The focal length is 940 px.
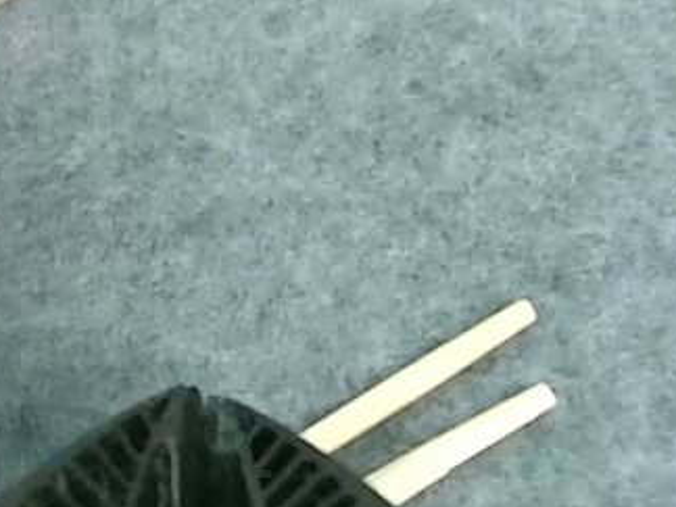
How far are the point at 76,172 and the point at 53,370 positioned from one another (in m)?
0.04

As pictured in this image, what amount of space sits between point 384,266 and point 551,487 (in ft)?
0.16

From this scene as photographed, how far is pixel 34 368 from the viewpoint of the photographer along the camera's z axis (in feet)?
0.57

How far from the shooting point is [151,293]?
17.9 cm

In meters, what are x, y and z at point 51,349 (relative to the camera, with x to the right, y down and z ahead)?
(-0.055, 0.018, 0.176)

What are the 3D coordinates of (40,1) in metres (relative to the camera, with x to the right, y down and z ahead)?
(-0.068, -0.058, 0.210)

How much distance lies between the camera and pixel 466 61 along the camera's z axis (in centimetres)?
19.7

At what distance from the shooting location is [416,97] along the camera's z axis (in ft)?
0.64

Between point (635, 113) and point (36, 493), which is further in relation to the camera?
point (635, 113)

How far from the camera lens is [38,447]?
0.552ft

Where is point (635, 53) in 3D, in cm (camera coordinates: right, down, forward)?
(6.0, -4.1, 19.5)

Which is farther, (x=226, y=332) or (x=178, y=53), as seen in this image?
(x=178, y=53)

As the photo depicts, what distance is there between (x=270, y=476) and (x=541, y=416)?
0.238 feet

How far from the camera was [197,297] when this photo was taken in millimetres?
178

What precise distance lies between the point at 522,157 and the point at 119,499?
0.11 metres

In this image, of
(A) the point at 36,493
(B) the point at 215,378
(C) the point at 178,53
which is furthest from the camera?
(C) the point at 178,53

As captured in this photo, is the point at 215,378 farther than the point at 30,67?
No

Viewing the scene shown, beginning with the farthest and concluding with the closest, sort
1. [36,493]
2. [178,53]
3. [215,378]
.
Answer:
[178,53], [215,378], [36,493]

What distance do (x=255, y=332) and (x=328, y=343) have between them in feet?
0.04

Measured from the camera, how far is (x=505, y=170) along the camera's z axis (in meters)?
0.19

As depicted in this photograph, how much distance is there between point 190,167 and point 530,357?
0.08 metres

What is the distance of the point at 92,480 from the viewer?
0.344 ft

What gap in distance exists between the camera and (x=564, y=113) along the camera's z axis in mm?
191
